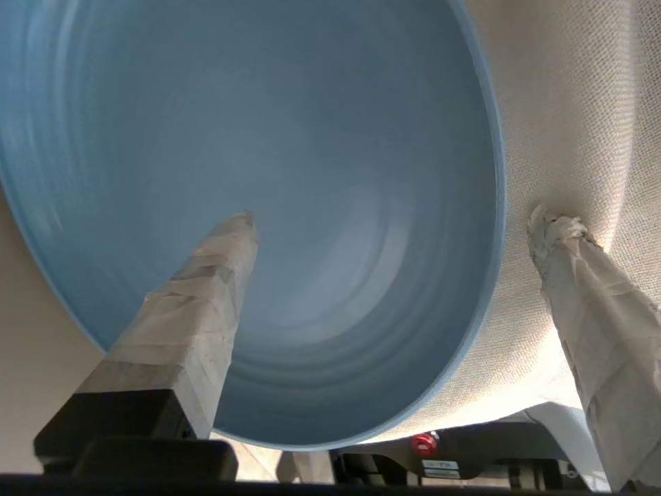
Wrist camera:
Operator: distance from camera to pixel (40, 94)? Tell me briefly.
Robot: Depth: 19.2 centimeters.
Operator: depth from camera for pixel (82, 282)
Tell me briefly.
Robot: 21.5 centimeters, roughly.
Operator: which is deeper pixel (43, 229) or pixel (57, 455)
Answer in a sentence.
Robot: Pixel (43, 229), it's more distant.
Operator: At what distance from the camera does pixel (81, 314) appear? Answer in a sentence.
Robot: I'd say 21.4 centimeters.
Operator: Work out how far pixel (65, 137) is from the camera's viewpoint. Answer in a sentence.
Robot: The camera is 20.1 centimeters from pixel (65, 137).
Operator: Camera-to-pixel (60, 355) range? Tell me briefly.
Robot: 24.5 centimeters or so.
